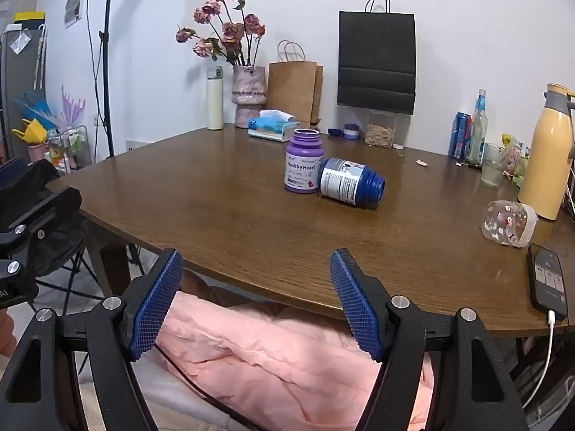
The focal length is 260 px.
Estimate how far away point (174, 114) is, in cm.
123.8
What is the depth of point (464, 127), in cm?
65.1
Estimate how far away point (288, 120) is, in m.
0.762
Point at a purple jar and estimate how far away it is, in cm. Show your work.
Pixel: (305, 148)
Edges: (302, 192), (306, 129)
Size in pixels = √((306 − 302)² + (192 − 129)²) = 63 px
Physical size ≈ 10.4 cm
Distance = focal length × physical size / size in pixels = 260 × 10.4 / 63 = 42.9 cm
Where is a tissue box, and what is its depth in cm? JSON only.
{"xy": [275, 125], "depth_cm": 75.9}
